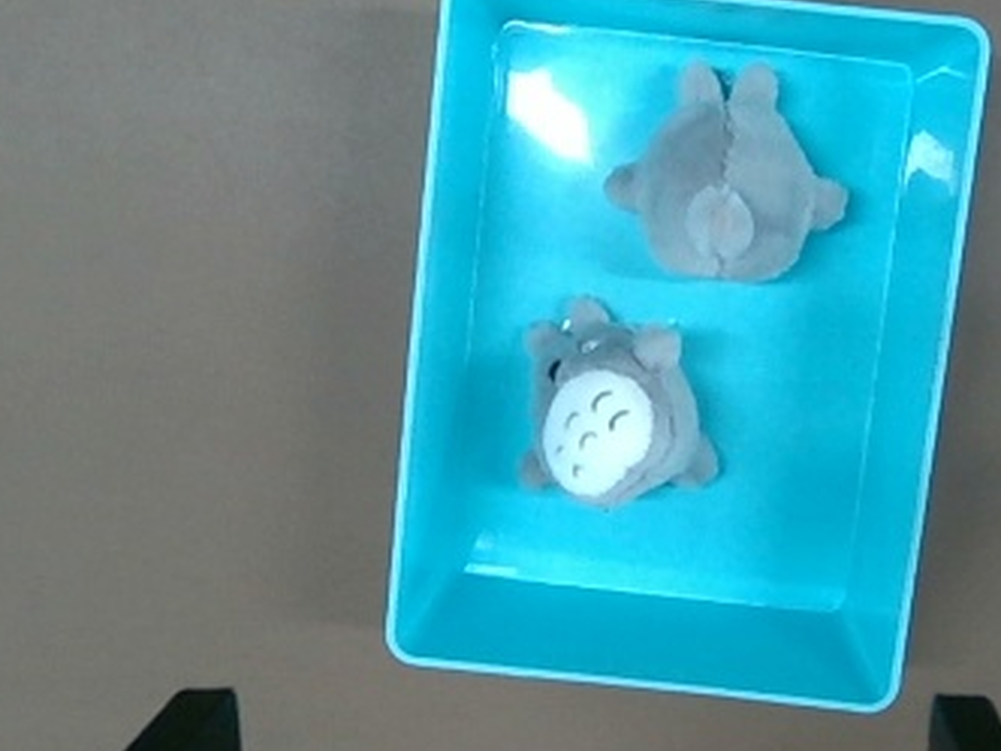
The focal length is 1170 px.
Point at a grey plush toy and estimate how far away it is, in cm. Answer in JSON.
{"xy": [725, 188], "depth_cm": 52.6}
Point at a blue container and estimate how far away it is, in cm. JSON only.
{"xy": [764, 580], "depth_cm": 64.4}
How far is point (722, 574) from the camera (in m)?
0.643
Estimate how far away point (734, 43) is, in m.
0.606
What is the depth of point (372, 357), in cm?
62.7
